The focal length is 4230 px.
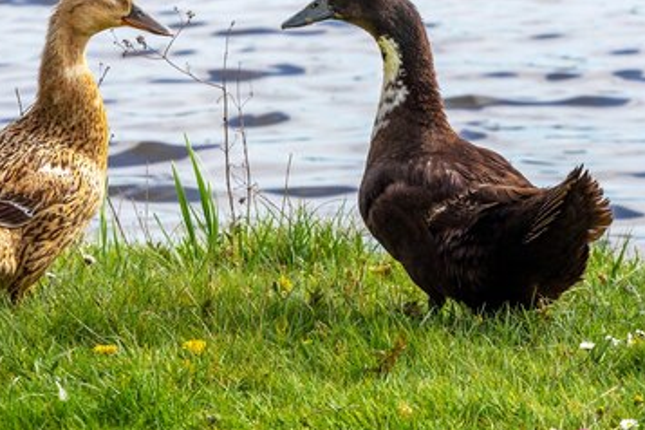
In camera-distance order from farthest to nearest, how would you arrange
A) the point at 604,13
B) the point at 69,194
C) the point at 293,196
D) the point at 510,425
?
the point at 604,13, the point at 293,196, the point at 69,194, the point at 510,425

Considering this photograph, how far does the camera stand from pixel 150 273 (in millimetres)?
16168

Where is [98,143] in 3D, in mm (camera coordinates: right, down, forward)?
(-896, -285, 16893)

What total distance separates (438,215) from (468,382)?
80.3 inches

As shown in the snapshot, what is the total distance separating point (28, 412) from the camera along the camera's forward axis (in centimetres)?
1279

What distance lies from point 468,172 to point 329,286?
0.68 m

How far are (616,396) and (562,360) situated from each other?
85 cm

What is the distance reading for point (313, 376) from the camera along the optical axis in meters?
13.7

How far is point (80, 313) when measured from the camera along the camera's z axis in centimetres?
1464

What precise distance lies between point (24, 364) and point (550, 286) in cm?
218

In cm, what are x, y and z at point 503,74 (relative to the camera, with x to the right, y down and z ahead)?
(120, -93, 2810)

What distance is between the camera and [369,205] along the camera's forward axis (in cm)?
1611

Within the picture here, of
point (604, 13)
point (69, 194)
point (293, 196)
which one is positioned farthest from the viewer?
point (604, 13)

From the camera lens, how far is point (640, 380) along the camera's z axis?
13733 mm

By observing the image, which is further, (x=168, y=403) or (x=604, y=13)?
(x=604, y=13)

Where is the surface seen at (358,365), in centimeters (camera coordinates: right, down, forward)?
(12, 50, 1391)

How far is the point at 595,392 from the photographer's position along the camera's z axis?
522 inches

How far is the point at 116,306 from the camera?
583 inches

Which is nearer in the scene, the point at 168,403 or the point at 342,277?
the point at 168,403

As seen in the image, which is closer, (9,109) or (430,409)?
(430,409)

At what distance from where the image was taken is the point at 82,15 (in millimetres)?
17152

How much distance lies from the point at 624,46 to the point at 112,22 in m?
11.9

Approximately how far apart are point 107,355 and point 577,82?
1429 centimetres
